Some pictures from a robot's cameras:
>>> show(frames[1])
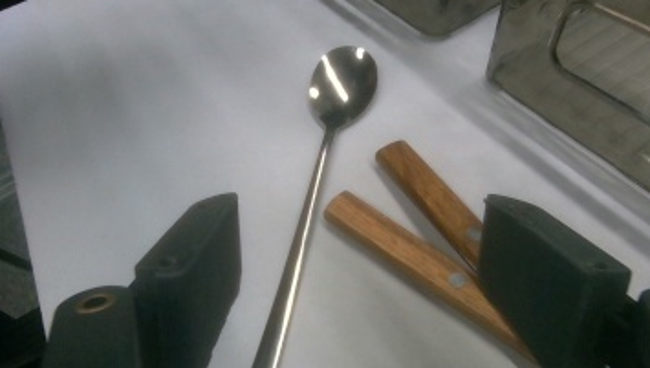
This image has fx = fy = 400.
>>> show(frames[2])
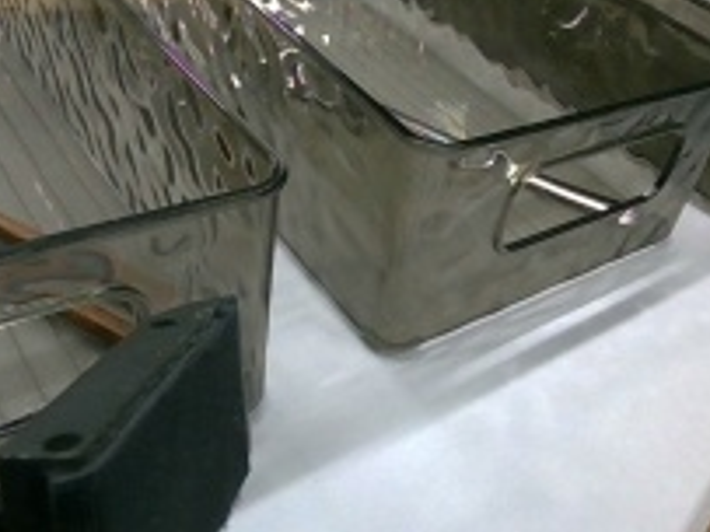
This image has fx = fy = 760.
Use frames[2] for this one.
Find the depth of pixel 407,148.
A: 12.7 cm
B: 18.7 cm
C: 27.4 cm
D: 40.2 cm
B: 18.7 cm
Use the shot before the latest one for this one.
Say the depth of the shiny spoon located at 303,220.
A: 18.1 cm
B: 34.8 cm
A: 18.1 cm
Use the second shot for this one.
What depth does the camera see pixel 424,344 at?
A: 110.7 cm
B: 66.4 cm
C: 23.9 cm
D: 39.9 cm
C: 23.9 cm
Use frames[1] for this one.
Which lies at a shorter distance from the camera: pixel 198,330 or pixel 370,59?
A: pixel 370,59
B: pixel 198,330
B: pixel 198,330
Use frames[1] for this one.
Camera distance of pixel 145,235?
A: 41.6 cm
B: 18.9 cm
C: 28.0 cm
B: 18.9 cm
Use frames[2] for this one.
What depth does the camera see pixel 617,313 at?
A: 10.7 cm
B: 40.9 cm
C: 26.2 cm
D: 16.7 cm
C: 26.2 cm
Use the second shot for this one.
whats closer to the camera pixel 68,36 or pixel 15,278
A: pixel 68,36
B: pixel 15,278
B: pixel 15,278
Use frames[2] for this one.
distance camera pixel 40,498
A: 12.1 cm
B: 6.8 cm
B: 6.8 cm
